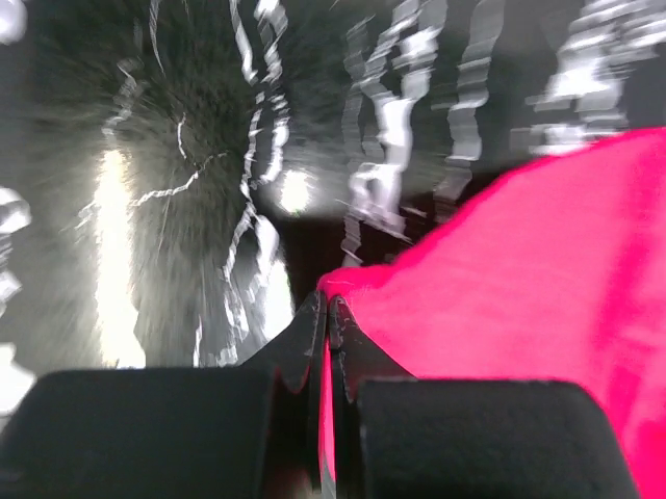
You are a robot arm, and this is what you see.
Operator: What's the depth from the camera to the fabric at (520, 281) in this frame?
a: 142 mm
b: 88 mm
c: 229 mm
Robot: c
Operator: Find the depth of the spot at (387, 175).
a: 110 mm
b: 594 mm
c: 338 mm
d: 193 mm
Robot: d
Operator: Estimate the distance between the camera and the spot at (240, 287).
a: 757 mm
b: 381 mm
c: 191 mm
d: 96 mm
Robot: c
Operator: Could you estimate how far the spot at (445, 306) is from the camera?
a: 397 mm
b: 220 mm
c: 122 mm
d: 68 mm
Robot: b
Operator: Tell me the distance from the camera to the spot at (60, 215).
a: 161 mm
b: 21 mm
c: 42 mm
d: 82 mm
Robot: a
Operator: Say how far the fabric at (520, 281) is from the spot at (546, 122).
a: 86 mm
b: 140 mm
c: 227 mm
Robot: a
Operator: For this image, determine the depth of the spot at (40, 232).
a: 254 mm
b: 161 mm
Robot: b
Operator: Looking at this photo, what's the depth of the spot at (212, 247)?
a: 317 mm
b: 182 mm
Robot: b
